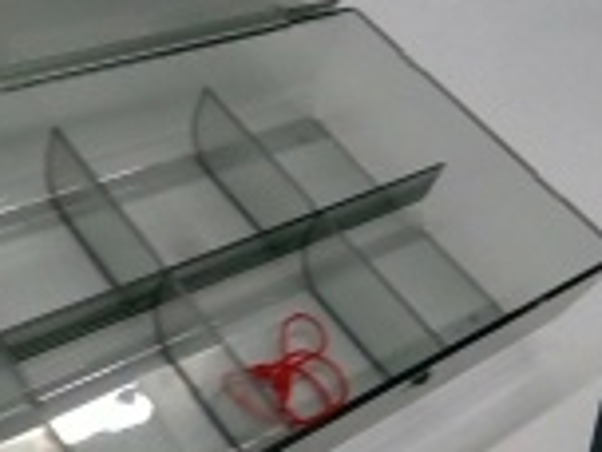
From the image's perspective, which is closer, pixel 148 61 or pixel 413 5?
pixel 148 61

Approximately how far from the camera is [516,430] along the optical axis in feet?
0.889

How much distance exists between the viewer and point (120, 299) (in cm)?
22.3

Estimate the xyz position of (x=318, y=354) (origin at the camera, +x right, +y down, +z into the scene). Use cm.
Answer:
(0.4, 3.8, 25.8)

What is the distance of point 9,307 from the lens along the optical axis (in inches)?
9.02

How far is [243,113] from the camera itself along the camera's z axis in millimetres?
318

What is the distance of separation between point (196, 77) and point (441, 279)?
105 mm

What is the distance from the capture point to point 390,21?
407mm

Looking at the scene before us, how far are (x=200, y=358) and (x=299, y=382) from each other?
0.120ft

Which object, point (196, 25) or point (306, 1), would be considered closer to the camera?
point (196, 25)

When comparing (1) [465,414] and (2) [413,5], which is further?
(2) [413,5]

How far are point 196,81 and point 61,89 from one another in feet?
0.183

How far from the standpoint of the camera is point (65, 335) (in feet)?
0.718

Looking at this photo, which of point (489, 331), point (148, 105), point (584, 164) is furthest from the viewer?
point (584, 164)

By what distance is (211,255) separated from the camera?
9.44 inches

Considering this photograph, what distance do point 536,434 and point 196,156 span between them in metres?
0.139

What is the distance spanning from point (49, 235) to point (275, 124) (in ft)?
0.346

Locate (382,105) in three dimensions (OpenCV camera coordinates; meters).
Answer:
(0.026, -0.041, 0.314)

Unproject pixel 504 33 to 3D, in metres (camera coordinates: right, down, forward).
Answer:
(0.090, -0.087, 0.437)

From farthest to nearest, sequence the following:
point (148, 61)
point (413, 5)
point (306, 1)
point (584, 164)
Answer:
point (413, 5)
point (584, 164)
point (306, 1)
point (148, 61)

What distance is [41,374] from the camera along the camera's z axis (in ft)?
0.712

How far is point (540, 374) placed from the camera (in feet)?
0.955

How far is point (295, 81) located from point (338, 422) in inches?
6.50
